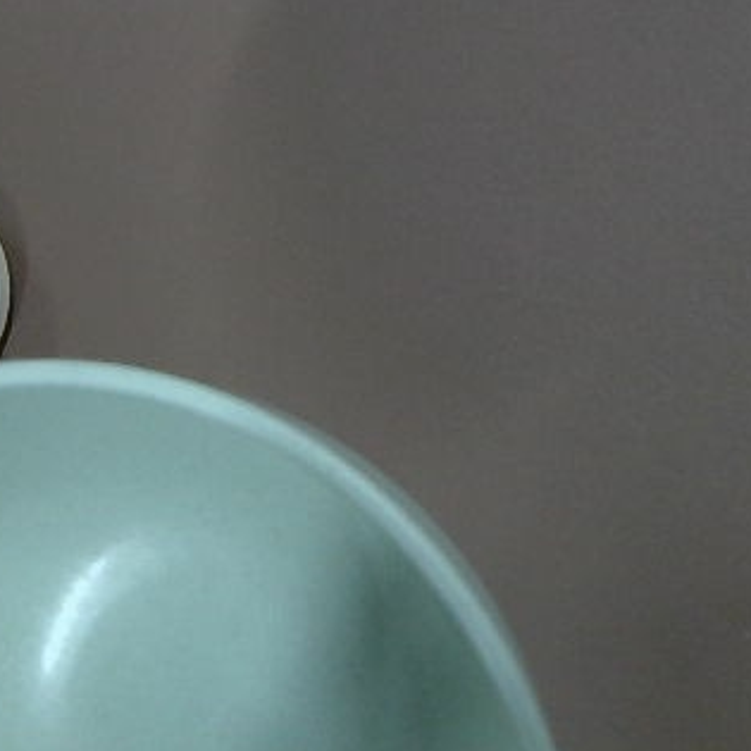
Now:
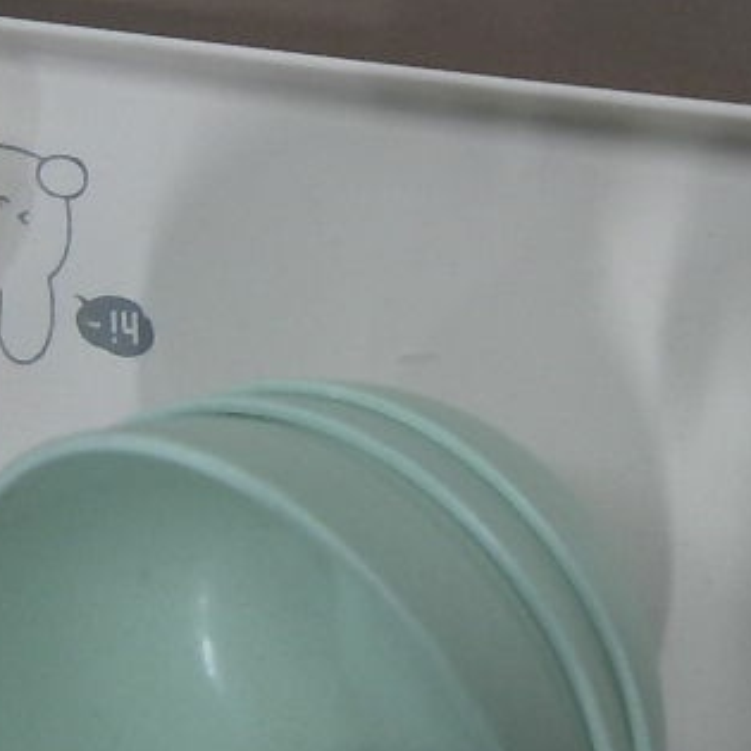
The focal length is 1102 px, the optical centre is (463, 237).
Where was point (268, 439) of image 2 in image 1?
out of view
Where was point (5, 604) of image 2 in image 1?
out of view
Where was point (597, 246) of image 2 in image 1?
out of view
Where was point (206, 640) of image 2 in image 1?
out of view
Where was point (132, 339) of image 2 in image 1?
out of view
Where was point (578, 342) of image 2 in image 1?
out of view
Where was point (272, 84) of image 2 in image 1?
out of view
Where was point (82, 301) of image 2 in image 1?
out of view
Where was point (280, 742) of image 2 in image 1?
out of view
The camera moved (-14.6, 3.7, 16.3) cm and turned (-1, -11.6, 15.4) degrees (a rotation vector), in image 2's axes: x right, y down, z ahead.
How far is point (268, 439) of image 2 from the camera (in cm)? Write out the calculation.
In image 1: out of view, so can't triangulate
Estimated depth ~ 18.7 cm
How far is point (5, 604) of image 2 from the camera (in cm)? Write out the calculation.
In image 1: out of view, so can't triangulate
Estimated depth ~ 21.5 cm
